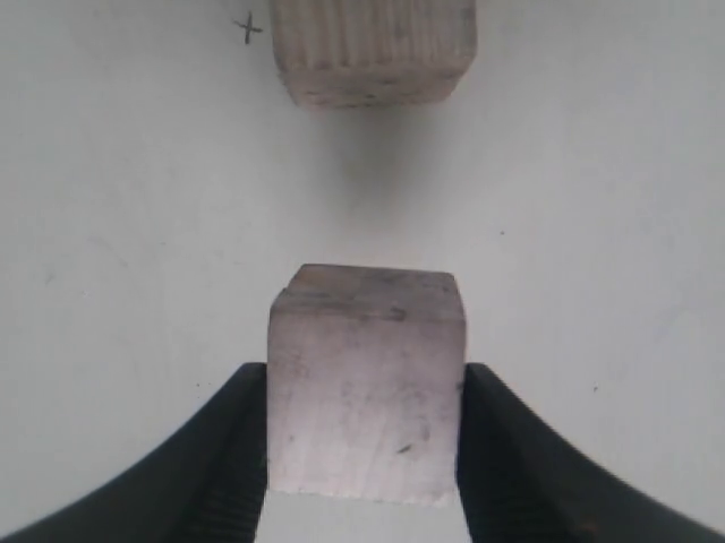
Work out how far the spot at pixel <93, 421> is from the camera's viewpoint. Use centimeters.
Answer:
18.8 centimeters
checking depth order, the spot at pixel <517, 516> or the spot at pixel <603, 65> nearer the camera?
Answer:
the spot at pixel <517, 516>
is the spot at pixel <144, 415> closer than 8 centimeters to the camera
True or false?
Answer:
false
